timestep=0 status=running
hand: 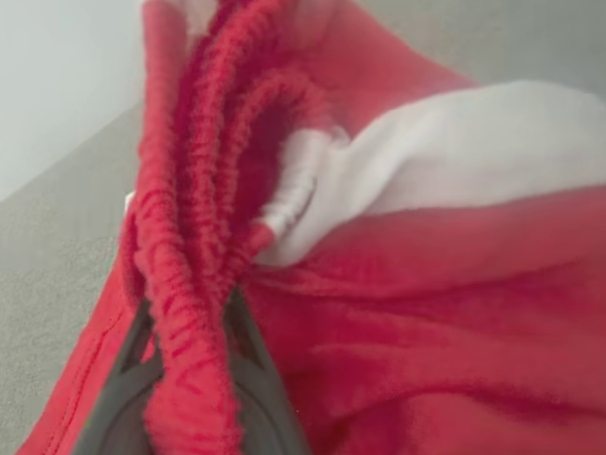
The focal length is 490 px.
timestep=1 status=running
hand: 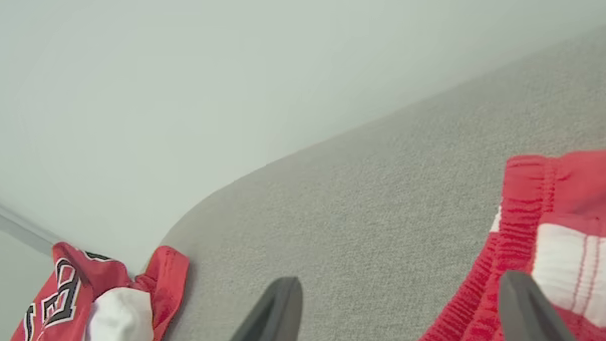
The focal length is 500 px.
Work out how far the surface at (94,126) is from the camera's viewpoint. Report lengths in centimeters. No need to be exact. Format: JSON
{"result_cm": 81}
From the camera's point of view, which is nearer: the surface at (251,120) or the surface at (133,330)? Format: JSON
{"result": "surface at (133,330)"}
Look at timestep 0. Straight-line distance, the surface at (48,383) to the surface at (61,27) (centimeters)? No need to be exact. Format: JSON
{"result_cm": 39}
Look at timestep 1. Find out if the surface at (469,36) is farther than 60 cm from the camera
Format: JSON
{"result": false}
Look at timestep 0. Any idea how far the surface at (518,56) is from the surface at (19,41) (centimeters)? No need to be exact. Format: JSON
{"result_cm": 49}
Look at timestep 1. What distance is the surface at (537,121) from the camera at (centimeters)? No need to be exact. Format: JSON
{"result_cm": 23}
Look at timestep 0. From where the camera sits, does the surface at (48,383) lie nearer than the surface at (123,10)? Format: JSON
{"result": true}
